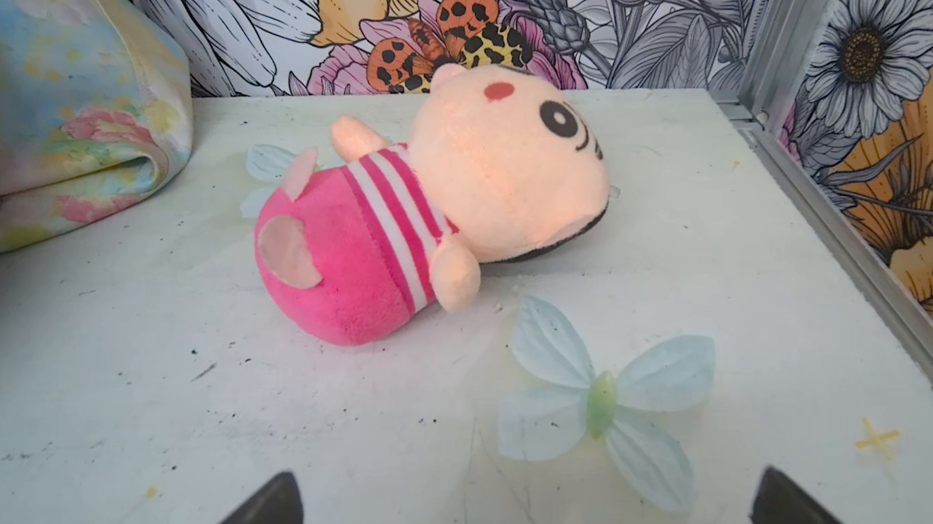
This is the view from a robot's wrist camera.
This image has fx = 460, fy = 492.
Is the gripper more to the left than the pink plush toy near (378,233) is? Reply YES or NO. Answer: NO
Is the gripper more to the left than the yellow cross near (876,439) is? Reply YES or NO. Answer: YES
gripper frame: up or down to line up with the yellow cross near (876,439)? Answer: down
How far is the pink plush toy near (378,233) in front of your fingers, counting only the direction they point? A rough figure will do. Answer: 0.12m
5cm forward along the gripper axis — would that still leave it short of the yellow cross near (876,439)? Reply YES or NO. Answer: YES
